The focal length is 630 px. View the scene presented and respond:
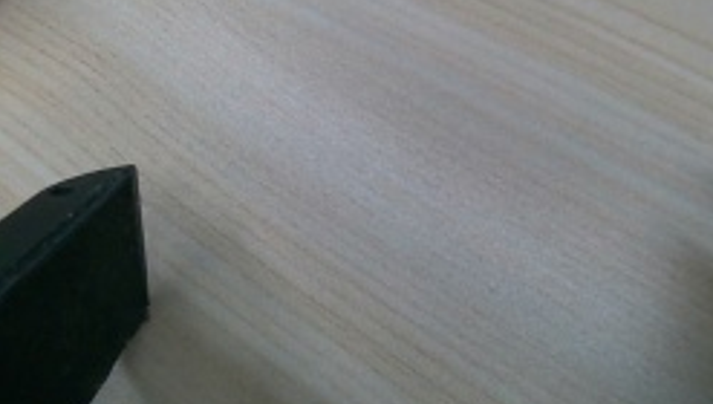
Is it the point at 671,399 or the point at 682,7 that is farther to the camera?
the point at 682,7

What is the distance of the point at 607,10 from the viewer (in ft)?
0.389

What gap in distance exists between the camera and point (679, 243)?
0.101 metres

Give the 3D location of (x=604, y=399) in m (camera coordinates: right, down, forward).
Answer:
(0.036, 0.029, 0.093)

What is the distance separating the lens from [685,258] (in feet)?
0.328

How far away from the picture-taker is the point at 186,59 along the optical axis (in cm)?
11.7

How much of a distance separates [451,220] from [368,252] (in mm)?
15

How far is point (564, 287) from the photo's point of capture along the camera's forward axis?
0.324 ft

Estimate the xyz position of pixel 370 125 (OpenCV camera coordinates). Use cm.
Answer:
(0.3, -1.4, 11.1)

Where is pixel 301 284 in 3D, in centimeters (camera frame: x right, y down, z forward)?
(-0.8, 1.3, 10.1)

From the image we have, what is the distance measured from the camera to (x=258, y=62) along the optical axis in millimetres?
117

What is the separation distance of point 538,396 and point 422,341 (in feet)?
0.060

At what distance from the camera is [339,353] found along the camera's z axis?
0.096 metres

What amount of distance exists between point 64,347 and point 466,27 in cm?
8.7

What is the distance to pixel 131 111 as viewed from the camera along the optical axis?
113 millimetres

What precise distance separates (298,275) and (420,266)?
0.76 inches

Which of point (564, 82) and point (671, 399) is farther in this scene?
point (564, 82)

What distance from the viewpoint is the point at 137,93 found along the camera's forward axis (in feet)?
0.377

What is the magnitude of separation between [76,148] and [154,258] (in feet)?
0.085

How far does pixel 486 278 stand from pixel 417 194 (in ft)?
0.058

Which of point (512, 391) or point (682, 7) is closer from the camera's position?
point (512, 391)
